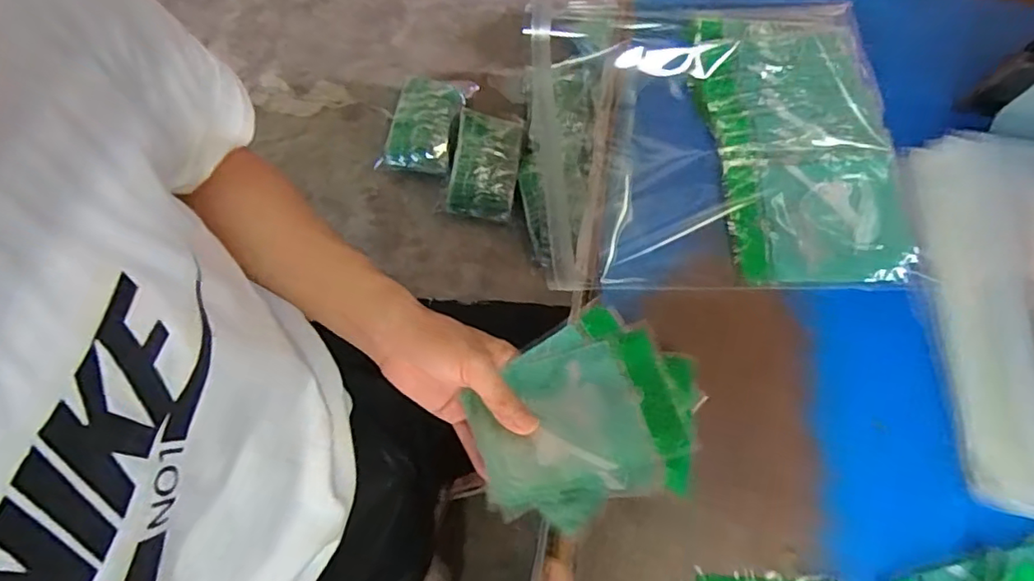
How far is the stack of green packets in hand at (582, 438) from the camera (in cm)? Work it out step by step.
Opposite edges: (479, 451), (694, 368)
Physical span ≈ 16.4 cm
Apparent span = √((694 - 479)² + (451 - 368)²) = 230 px
Focal length ≈ 560 px
Depth = focal length × physical span / apparent span = 560 × 16.4 / 230 = 39.9 cm
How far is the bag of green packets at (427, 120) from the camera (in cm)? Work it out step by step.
Opposite edges: (443, 80), (411, 172)
Physical span ≈ 24.5 cm
Apparent span = √((443 - 411)² + (172 - 80)²) = 97 px
Depth = focal length × physical span / apparent span = 560 × 24.5 / 97 = 141.4 cm
